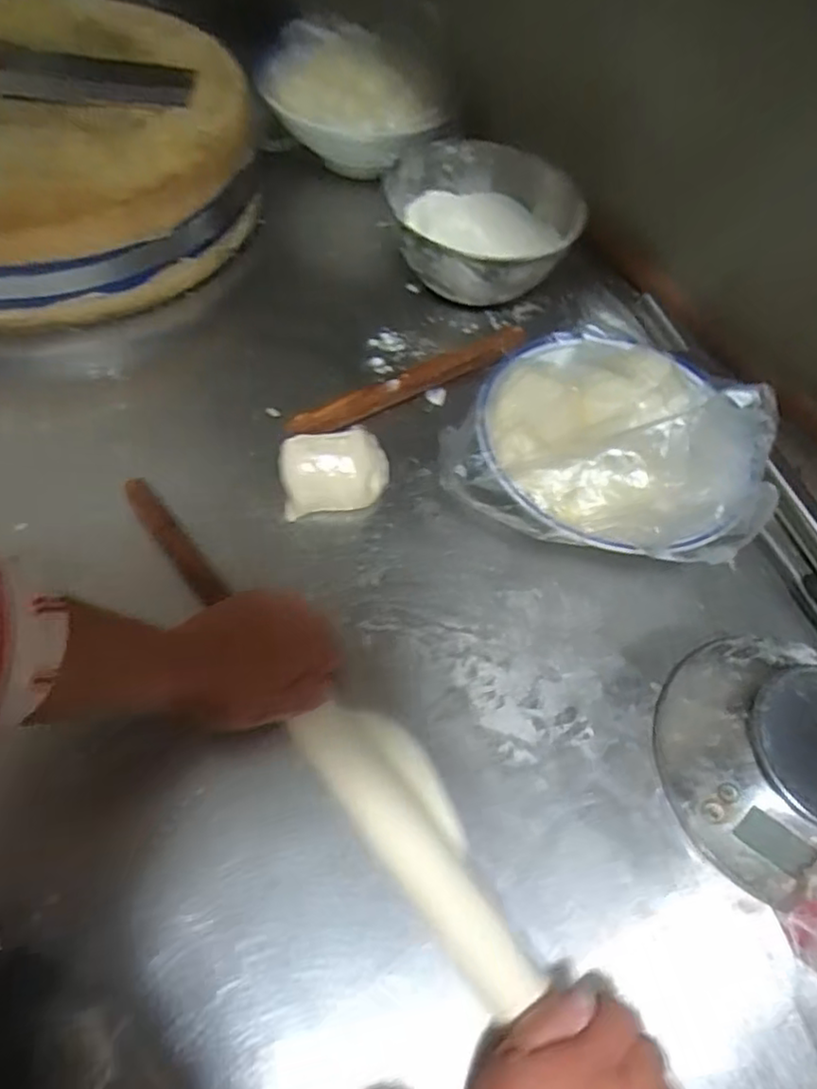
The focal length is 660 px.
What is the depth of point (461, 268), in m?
0.659
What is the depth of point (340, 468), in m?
0.552
